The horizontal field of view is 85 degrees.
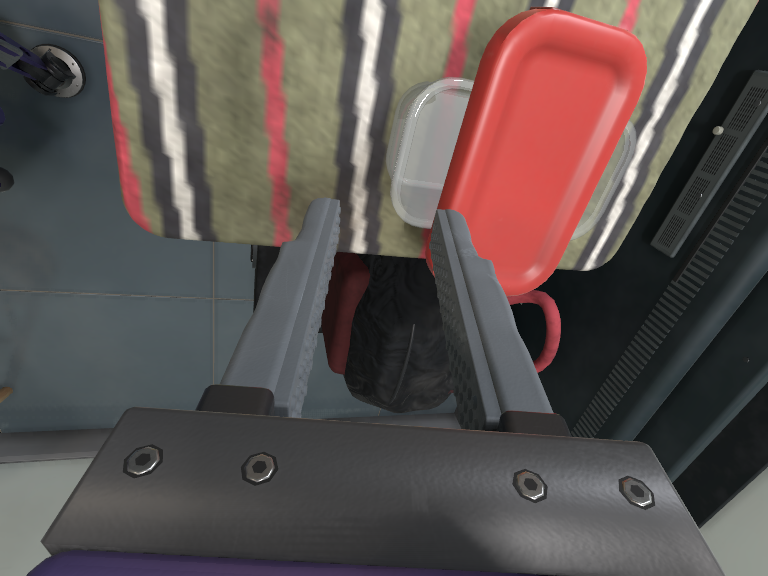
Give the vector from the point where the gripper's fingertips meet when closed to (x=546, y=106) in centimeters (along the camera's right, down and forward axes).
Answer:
(9.0, -7.6, 6.8)

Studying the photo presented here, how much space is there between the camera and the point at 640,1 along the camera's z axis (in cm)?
28.6

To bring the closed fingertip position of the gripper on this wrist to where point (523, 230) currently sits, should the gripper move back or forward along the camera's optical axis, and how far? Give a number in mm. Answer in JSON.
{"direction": "forward", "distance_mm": 112}

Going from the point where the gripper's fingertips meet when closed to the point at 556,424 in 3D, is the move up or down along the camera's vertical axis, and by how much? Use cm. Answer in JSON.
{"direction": "down", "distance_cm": 5.1}

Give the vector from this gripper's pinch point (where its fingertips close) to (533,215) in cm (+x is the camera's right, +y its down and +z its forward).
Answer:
(9.7, -2.2, 10.7)

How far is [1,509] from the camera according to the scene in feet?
3.661

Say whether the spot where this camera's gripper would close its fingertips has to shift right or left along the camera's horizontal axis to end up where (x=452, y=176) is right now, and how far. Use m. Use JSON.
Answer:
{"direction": "right", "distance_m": 0.040}

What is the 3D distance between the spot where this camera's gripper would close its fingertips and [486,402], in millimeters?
98

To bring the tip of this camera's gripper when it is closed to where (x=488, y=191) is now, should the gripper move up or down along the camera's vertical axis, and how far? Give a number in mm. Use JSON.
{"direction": "up", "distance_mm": 33}

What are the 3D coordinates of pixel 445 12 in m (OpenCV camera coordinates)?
(0.039, -0.173, 0.262)

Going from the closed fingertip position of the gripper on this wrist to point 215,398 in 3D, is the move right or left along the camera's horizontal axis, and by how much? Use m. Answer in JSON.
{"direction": "left", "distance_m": 0.031}

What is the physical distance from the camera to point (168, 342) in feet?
4.045

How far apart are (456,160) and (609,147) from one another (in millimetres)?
95

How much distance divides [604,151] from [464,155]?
0.091 meters

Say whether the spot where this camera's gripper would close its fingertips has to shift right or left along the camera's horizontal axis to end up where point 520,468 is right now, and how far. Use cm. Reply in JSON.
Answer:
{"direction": "right", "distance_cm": 1.9}

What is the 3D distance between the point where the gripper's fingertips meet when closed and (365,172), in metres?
0.155

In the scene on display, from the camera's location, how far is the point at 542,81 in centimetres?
22.6

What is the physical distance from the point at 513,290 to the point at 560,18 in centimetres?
16.5

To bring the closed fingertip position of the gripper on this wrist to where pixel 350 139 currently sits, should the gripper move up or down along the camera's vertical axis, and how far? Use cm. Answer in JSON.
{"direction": "up", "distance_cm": 7.8}

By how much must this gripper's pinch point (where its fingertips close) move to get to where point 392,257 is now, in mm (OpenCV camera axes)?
(11, -16, 409)
